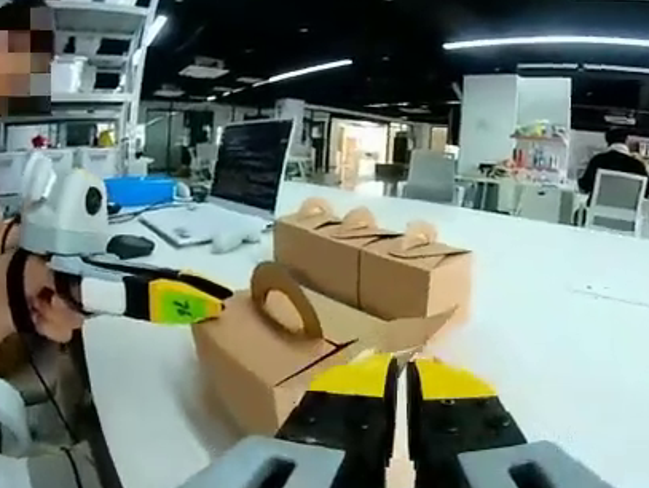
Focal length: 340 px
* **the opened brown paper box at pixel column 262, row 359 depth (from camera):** 17.4 cm
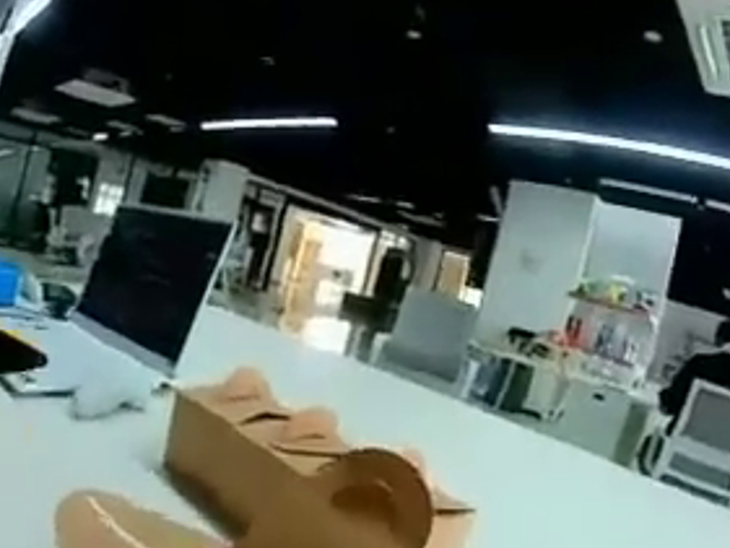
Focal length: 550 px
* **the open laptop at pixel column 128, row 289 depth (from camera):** 86.0 cm
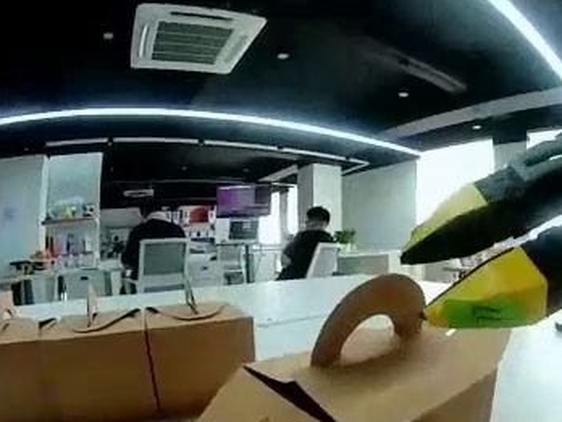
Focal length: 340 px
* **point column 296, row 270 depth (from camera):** 267.0 cm
